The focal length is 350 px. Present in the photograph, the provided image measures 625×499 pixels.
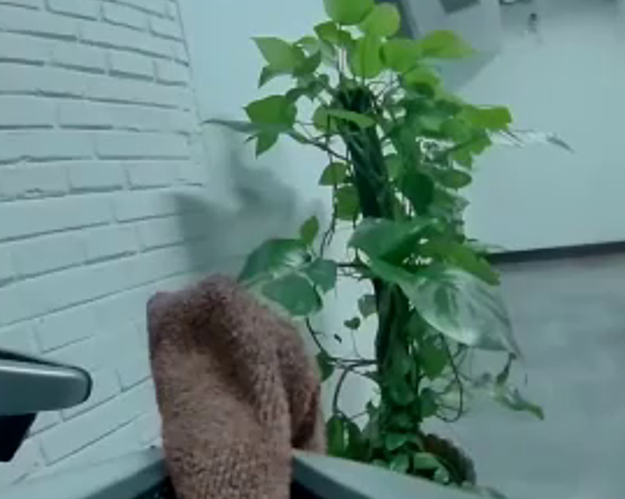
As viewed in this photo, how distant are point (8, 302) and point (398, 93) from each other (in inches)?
34.02

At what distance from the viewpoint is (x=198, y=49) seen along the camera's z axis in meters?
0.837

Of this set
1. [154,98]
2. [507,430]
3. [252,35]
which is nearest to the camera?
[154,98]

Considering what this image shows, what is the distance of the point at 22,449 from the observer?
37.5cm

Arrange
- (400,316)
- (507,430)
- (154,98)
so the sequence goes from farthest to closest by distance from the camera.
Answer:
(507,430) > (400,316) > (154,98)

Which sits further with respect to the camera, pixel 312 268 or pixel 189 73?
pixel 189 73

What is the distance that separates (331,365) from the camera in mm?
874

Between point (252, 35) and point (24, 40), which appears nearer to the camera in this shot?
point (24, 40)

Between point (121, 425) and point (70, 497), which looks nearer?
point (70, 497)

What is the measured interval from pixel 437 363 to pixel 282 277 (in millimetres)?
452

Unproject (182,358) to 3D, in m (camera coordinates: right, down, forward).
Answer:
(-0.035, 0.030, 0.089)

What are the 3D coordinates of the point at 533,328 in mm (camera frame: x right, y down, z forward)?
(1670, 561, 2487)

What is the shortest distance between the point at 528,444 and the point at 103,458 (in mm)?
1680

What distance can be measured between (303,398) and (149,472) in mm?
49

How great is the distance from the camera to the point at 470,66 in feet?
14.251

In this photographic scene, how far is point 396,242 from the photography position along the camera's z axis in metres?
0.555

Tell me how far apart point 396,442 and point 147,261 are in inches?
25.65

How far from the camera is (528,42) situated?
3948 mm

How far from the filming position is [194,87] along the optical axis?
806 millimetres

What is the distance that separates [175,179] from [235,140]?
25.4 centimetres

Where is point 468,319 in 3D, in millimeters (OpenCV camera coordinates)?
(205, 88, 450)

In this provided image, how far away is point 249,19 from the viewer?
1066 millimetres

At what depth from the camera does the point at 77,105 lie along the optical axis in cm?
53.7
